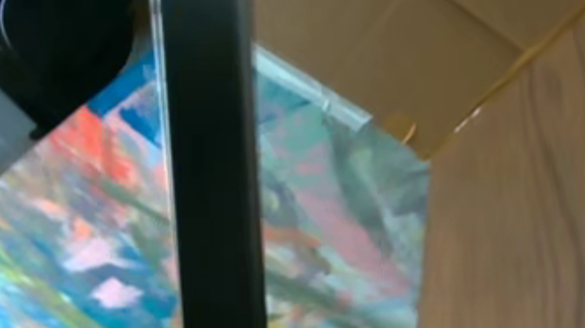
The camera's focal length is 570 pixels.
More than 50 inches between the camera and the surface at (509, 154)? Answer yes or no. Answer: No
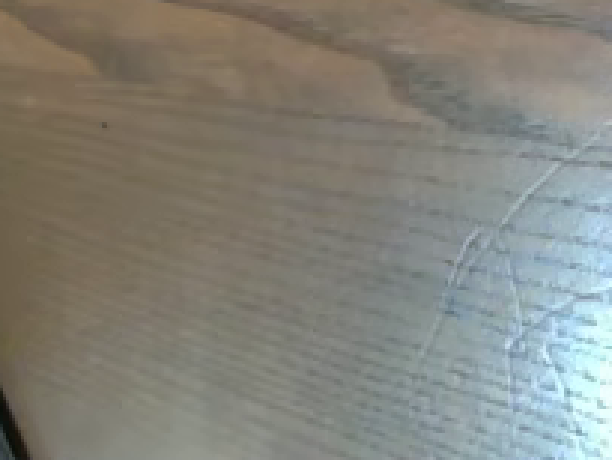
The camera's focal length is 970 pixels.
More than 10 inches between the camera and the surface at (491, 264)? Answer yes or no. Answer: No
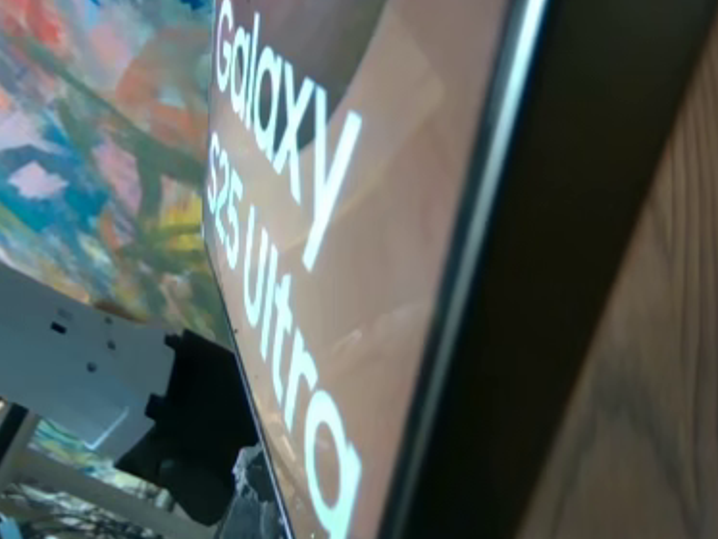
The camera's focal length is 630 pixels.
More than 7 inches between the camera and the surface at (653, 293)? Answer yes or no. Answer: Yes
